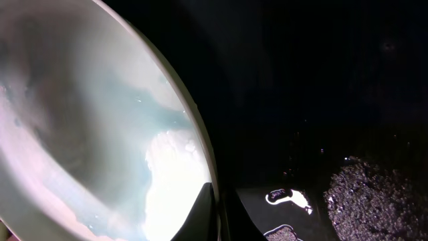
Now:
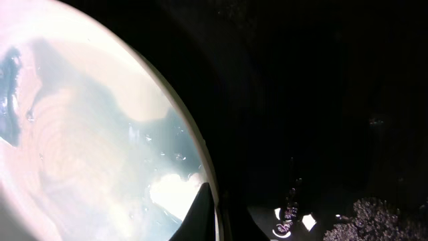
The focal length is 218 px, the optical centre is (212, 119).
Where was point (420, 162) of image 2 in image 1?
out of view
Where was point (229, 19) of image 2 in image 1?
out of view
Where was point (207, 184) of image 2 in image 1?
on the gripper
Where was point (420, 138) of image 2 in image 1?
out of view
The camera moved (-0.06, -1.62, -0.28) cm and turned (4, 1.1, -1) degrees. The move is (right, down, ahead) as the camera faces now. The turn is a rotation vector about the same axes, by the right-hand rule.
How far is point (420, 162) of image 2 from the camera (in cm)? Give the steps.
In image 1: out of view, so can't triangulate
Estimated depth ≈ 7.2 cm
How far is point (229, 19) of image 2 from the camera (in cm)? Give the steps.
In image 1: out of view, so can't triangulate
Estimated depth ≈ 8.0 cm
